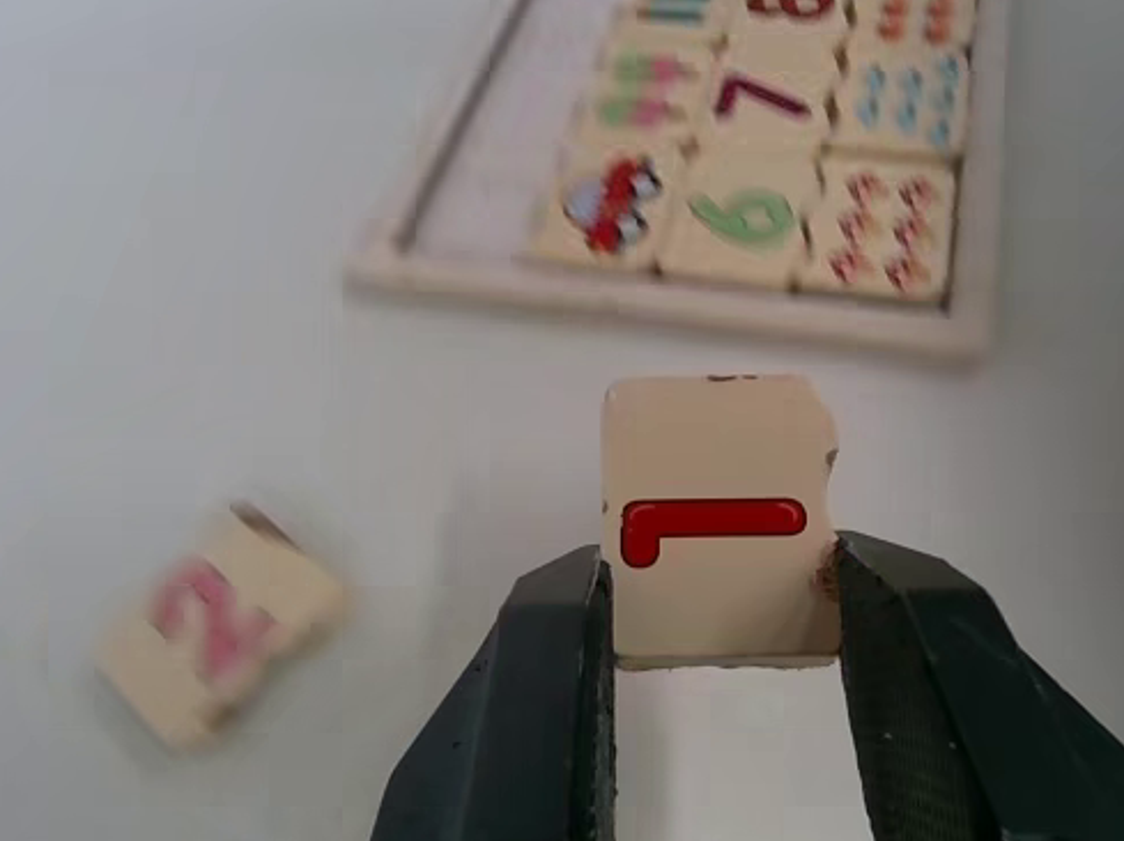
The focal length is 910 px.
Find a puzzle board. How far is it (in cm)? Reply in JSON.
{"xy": [681, 304], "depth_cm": 17.3}
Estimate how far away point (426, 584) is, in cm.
15.2
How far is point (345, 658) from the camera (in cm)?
14.7
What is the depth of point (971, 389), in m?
0.162
